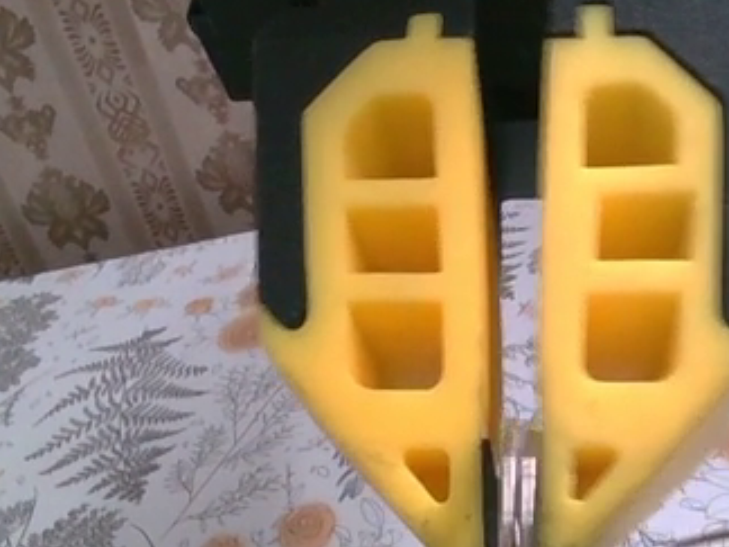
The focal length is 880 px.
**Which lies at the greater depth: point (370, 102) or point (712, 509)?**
I'd go with point (712, 509).

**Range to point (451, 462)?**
Close to 9.4 cm.

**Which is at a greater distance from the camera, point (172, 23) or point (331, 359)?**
Point (172, 23) is farther.

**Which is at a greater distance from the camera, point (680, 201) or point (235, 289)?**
That would be point (235, 289).

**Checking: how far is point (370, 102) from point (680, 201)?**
Best guess: 3.8 cm.

